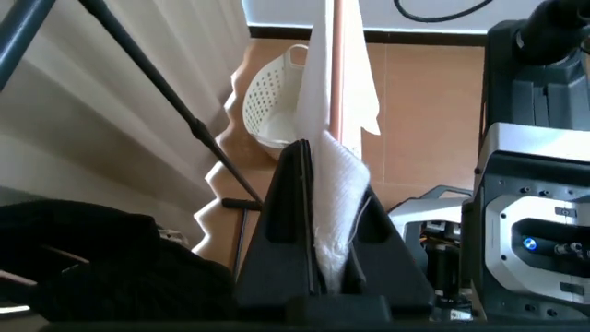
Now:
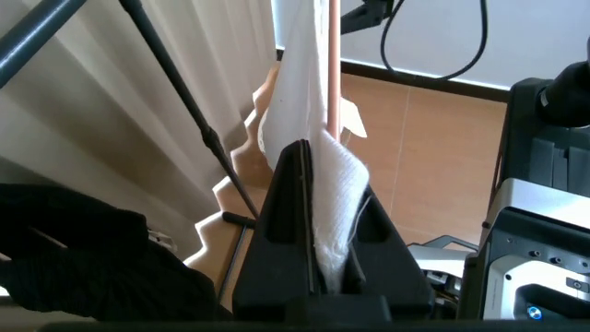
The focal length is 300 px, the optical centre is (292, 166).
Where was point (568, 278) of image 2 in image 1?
[556, 208]
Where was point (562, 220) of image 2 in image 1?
[547, 155]
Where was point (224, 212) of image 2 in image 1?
[222, 199]
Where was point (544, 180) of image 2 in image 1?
[527, 119]
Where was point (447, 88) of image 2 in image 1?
[425, 40]
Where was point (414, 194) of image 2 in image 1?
[404, 150]
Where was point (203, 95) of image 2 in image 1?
[180, 86]
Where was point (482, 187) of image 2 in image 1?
[468, 133]
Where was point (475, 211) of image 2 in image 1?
[465, 158]
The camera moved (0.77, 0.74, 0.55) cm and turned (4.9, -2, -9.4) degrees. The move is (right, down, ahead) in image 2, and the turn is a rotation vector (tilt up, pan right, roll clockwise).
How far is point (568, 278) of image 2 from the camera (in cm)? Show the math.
Same point in image 1: (556, 208)
Lens distortion: small
Corrected for the turn = (556, 208) rotated by (-4.9, 2, 9.4) degrees = (568, 282)
Shift in y = 282 − 278 = 4 px, too small to triangulate
Depth by eye ≈ 39.9 cm
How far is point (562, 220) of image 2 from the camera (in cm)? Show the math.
Same point in image 1: (547, 155)
Lens distortion: small
Corrected for the turn = (547, 155) rotated by (-4.9, 2, 9.4) degrees = (564, 225)
Shift in y = 225 − 220 = 5 px, too small to triangulate
Depth by eye ≈ 41.8 cm
